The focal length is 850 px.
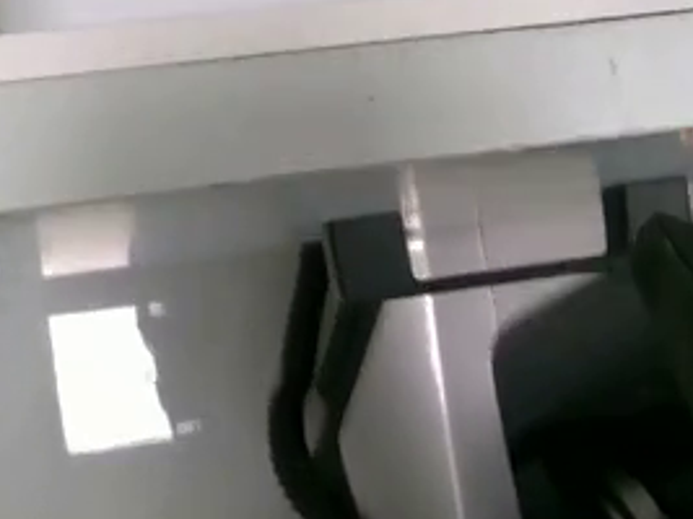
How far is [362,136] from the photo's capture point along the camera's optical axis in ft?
0.502

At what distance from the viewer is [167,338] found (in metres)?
0.618

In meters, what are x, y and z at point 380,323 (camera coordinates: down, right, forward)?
(0.034, 0.015, 0.442)

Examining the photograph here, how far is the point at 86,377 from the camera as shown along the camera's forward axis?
59.9cm

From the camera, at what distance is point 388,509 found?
0.453 metres

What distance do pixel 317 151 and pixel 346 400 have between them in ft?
1.051

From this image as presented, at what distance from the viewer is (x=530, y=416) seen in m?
0.467

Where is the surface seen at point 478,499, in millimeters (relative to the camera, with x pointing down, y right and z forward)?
(126, 67, 444)

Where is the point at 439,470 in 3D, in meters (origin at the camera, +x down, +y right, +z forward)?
(0.111, 0.046, 0.442)

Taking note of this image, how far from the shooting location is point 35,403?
596 mm

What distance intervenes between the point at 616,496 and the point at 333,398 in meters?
0.191

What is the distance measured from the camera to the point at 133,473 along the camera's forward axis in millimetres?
616

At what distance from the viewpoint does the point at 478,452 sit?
0.443 metres

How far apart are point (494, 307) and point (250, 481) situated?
0.929 ft

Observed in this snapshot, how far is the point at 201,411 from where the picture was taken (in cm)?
62.4

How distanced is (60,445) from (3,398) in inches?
2.14
